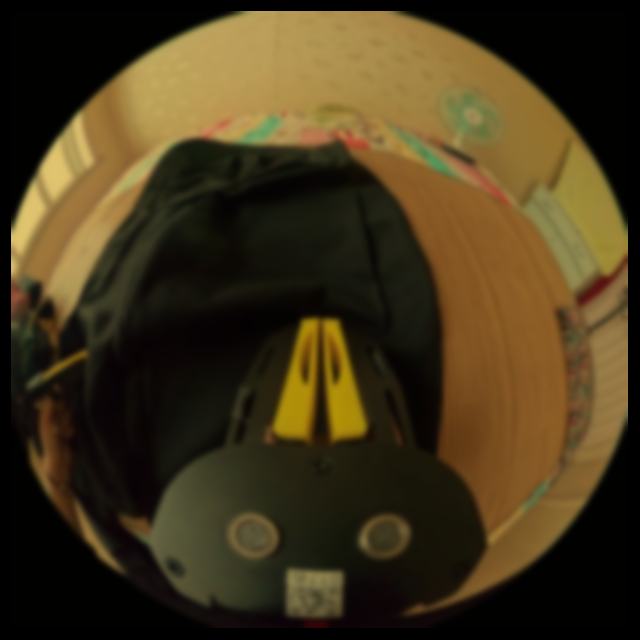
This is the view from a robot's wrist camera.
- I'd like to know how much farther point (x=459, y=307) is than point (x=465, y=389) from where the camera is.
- About 38 mm.
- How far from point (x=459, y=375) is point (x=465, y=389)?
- About 21 mm.
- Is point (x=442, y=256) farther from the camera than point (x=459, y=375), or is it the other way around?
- Point (x=442, y=256).
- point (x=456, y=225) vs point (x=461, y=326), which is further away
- Point (x=456, y=225).
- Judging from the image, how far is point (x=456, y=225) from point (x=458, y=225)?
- About 11 mm.
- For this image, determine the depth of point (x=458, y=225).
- About 272 mm.
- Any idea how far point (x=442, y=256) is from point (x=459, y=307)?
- About 91 mm.
